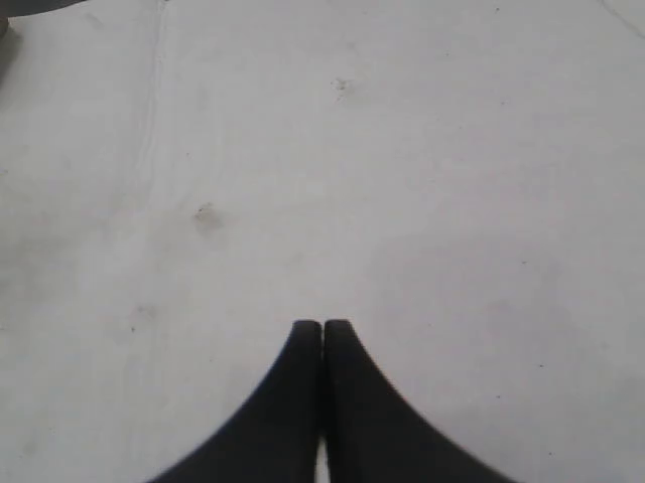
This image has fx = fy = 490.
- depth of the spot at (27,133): 13 inches
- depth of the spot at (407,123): 13 inches
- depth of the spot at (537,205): 11 inches
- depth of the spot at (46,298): 10 inches
